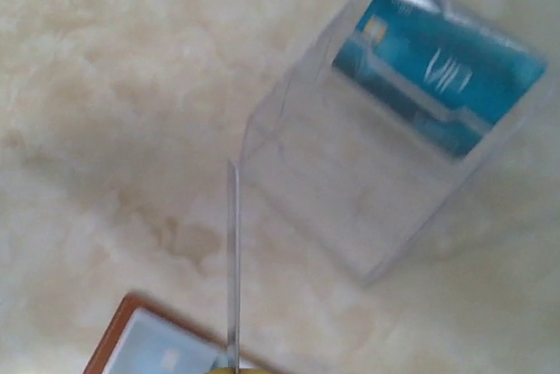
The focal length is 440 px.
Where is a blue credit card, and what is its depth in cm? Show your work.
Pixel: (425, 56)
Opposite edges: (361, 17), (506, 113)
Apparent span = √((506 − 361)² + (113 − 17)²) = 174 px
True span ≈ 8.6 cm
Depth = focal length × true span ÷ apparent span = 440 × 8.6 ÷ 174 = 21.7 cm
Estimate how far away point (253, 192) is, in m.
0.269
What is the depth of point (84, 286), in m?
0.271
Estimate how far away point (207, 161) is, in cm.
27.8
